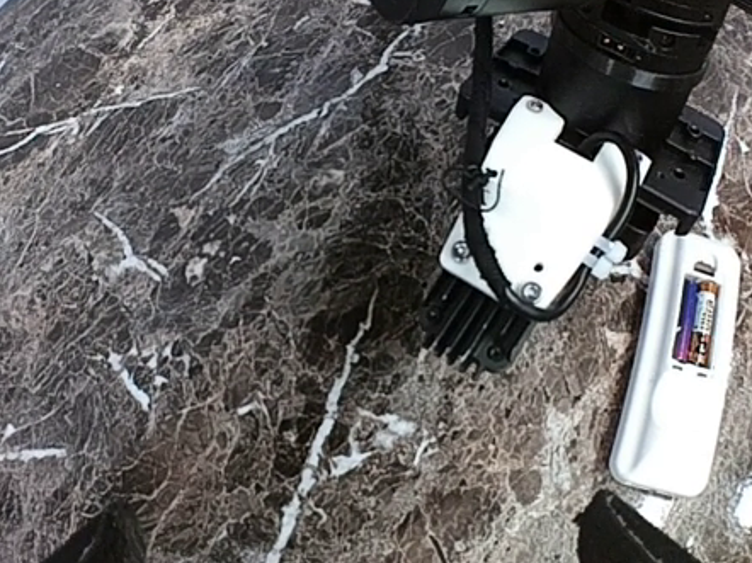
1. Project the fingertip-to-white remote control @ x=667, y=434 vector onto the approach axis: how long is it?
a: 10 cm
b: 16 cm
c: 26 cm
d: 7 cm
a
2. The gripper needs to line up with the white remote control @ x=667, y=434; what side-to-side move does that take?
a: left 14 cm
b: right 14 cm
b
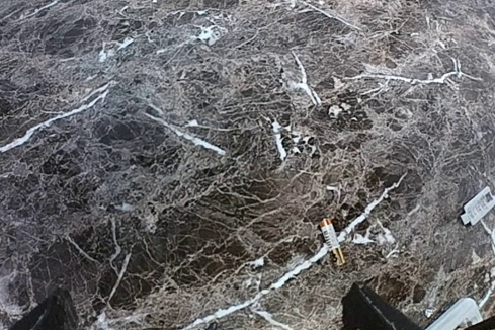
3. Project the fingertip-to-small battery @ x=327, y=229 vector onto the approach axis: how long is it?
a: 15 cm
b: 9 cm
a
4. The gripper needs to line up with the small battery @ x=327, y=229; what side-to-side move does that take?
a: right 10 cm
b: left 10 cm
a
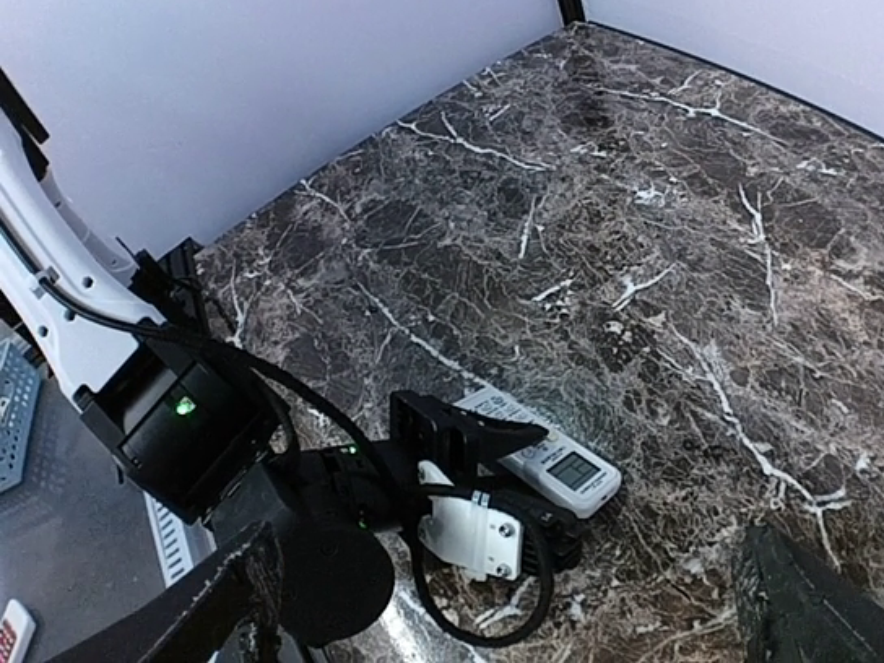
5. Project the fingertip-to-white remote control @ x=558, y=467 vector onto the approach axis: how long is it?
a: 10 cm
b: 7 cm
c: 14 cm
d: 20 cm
d
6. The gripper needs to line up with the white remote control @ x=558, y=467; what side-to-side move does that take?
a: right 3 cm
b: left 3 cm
a
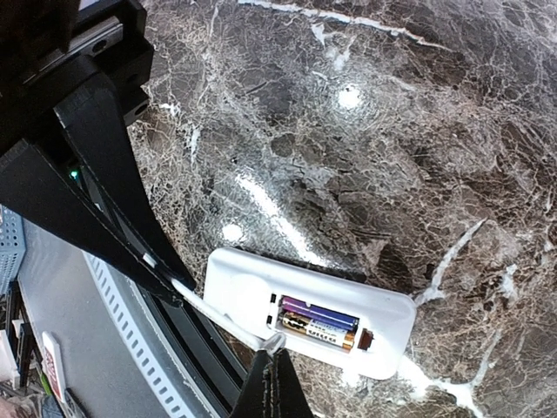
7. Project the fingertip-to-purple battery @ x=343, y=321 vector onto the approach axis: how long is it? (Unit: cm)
4 cm.
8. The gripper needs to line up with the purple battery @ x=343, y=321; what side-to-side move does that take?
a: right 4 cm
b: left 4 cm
a
